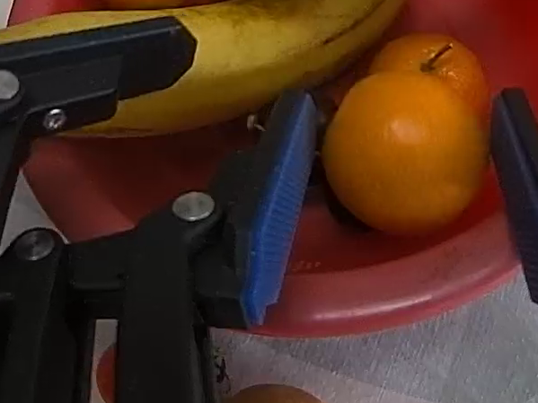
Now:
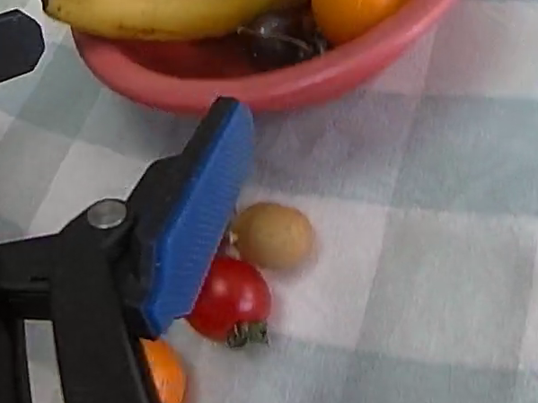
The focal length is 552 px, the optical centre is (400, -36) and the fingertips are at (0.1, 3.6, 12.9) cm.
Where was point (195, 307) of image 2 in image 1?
out of view
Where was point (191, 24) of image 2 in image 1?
[177, 113]
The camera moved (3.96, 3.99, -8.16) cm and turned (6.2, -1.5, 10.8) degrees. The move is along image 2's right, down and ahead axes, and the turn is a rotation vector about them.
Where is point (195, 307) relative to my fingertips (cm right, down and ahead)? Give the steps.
In image 1: out of view, so can't triangulate
Depth by eye ≈ 14.2 cm
Right of the camera ≈ -6.5 cm
Down from the camera ≈ 10.9 cm
Offset = (right, down, depth) - fingertips = (-6.5, 10.9, 14.2) - (0.1, 3.6, 12.9) = (-6.6, 7.3, 1.3) cm
Would closing now pinch that exact spot? no
